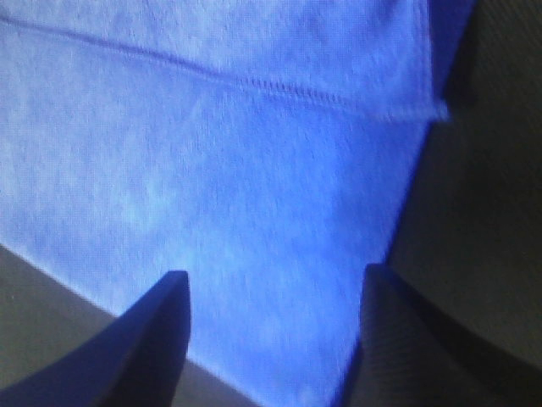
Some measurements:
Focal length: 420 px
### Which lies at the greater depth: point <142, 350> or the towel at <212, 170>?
towel at <212, 170>

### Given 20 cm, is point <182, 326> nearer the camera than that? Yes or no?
Yes

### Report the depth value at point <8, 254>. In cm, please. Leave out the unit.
32.1

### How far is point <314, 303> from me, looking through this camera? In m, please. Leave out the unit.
0.197

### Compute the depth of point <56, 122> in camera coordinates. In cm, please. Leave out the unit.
26.6

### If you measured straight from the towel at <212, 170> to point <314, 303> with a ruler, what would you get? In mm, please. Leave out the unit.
82

